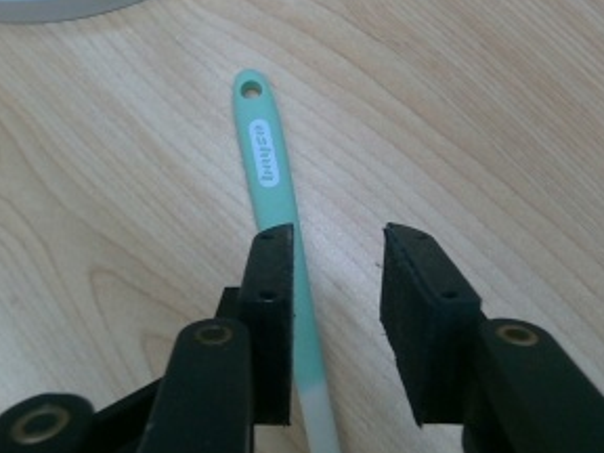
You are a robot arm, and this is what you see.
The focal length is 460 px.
1. Find the depth of the teal utensil handle at (265, 147). Reply in plain English.
The teal utensil handle at (265, 147) appears at a camera distance of 152mm.
2. What depth does the camera see the point at (489, 359) at? Reply in plain English.
From the viewpoint of this photo, the point at (489, 359) is 66mm away.
3. Judging by depth only, is the point at (537, 105) nearer to the viewer than the point at (435, 305)?
no
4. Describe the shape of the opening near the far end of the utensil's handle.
It is a small round hole.
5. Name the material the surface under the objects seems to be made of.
Light wood or wood-look laminate
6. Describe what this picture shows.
A teal utensil handle with a white label lies on a pale wood-grain surface, seen between the two black jaws of a gripper, with part of a grey curved object at the top left.
